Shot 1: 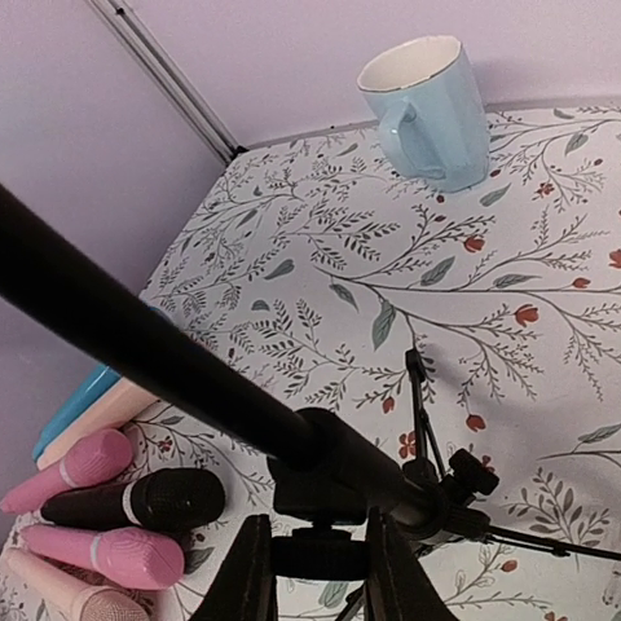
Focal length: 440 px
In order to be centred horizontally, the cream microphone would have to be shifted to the right.
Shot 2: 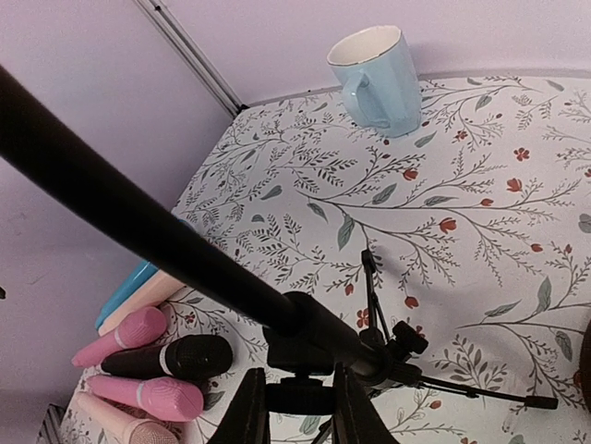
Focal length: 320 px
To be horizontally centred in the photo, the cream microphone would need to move right.
